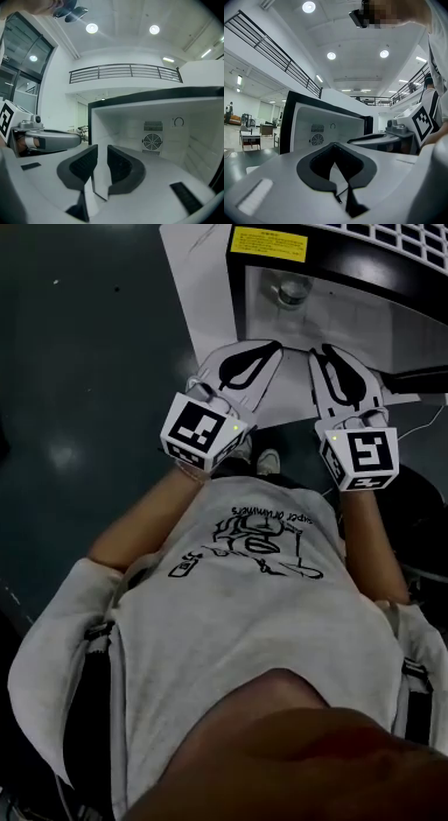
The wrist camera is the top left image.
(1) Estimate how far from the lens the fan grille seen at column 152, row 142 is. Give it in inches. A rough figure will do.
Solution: That's 11 inches.
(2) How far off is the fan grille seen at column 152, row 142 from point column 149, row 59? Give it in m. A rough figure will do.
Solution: Just about 4.50 meters.
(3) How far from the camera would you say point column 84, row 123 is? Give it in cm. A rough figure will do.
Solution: Roughly 504 centimeters.
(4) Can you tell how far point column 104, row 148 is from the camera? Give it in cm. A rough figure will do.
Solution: I'd say 25 centimeters.
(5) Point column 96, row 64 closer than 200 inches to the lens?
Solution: Yep.
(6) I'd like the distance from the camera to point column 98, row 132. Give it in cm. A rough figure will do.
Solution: Roughly 23 centimeters.
